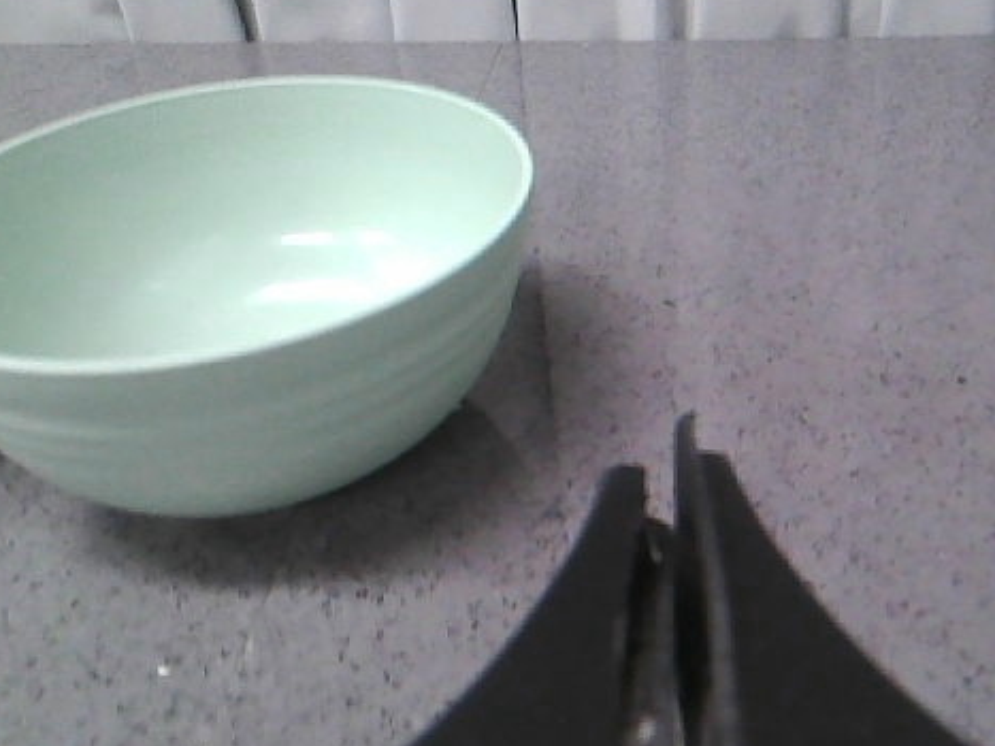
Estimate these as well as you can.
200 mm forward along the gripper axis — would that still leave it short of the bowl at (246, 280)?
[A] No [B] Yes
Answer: B
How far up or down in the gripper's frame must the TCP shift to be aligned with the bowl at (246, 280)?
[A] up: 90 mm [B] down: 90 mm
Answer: B
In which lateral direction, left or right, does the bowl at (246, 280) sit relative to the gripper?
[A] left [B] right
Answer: A
